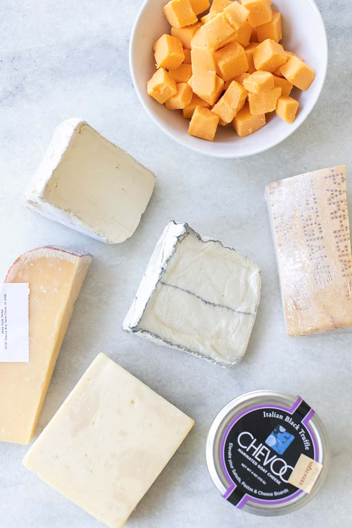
* **measured distance the orange cheddar cheese cube at [230, 102] to the tin's metal rim at [221, 429]:** 19.5cm
* **the orange cheddar cheese cube at [230, 102] camera distance:** 41.4cm
* **depth of the point at [88, 392]:** 43.9cm
* **the chevoo tin lid range from camera:** 40.6cm
